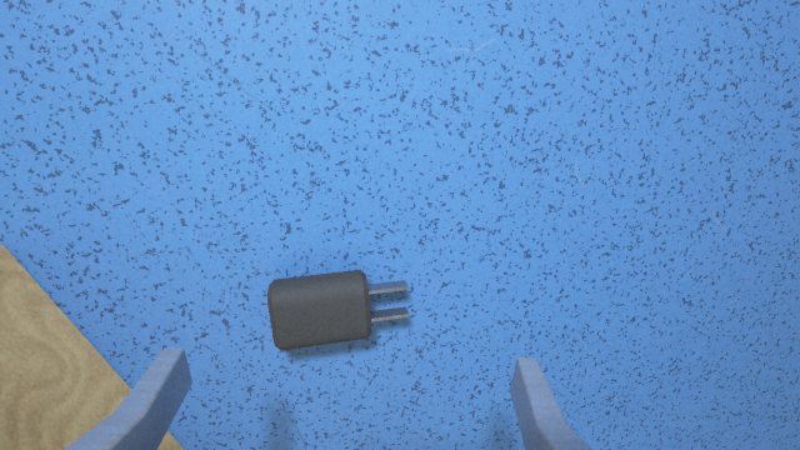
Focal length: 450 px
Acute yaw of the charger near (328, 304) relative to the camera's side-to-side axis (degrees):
3
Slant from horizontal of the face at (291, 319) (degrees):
0
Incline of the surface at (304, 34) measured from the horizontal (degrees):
0
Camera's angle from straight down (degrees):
20
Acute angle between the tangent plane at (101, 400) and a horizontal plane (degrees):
90
